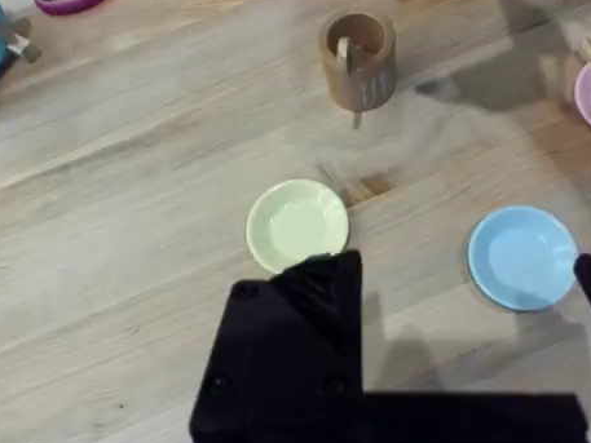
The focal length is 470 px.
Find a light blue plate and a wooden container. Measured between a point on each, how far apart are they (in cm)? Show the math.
Light blue plate: pixel (520, 246), depth ≈ 35.4 cm
Wooden container: pixel (360, 84), depth ≈ 36.2 cm
Gap in the image plane ≈ 17.3 cm
Depth gap = 36.2 - 35.4 = 0.8 cm
Total distance = √(gap in the image plane² + depth gap²) = √(17.3² + 0.8²) = 17.3 cm
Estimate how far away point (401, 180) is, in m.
0.380
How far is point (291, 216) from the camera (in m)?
0.373
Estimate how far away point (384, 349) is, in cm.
34.4
